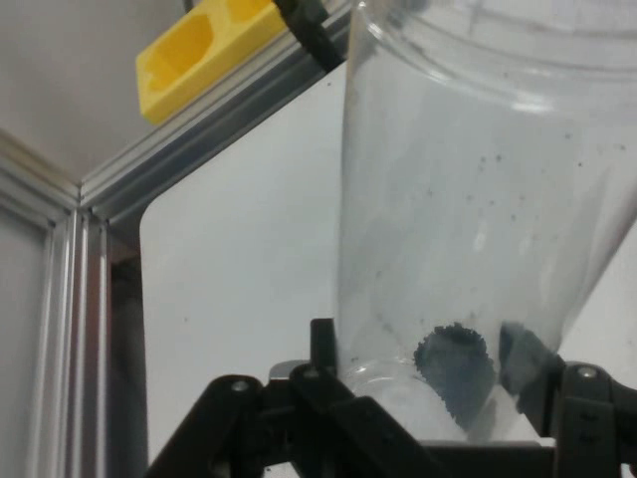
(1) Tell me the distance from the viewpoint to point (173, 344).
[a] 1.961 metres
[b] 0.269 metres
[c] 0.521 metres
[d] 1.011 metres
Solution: c
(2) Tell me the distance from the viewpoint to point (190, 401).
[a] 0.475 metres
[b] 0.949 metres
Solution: a
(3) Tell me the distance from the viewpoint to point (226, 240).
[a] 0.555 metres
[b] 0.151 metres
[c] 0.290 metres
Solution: a
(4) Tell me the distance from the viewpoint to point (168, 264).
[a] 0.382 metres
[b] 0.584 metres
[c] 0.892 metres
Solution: b
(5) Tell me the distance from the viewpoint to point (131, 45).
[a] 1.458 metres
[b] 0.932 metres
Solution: a
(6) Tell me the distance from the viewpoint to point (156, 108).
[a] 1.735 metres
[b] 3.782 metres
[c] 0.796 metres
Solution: c
